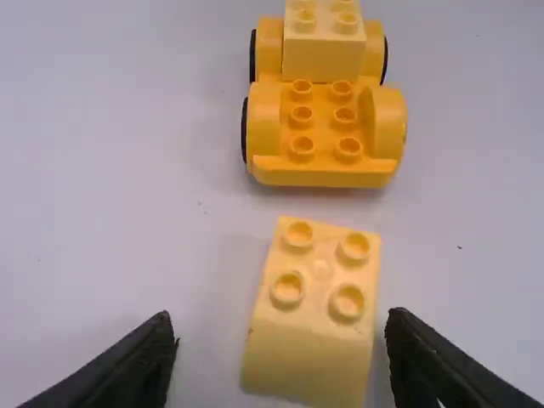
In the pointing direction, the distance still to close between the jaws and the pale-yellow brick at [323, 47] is 0.071 m.
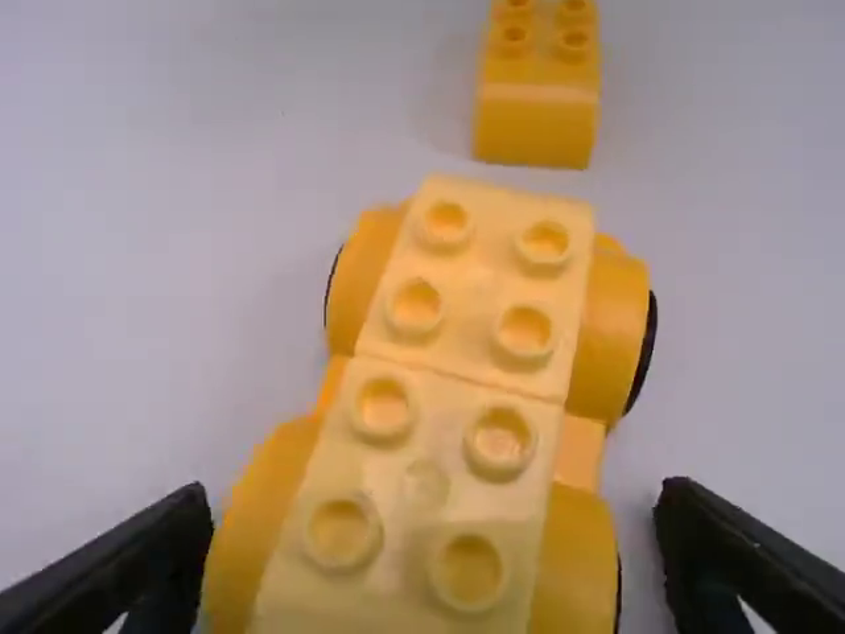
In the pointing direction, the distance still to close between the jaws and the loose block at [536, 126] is 0.077 m.
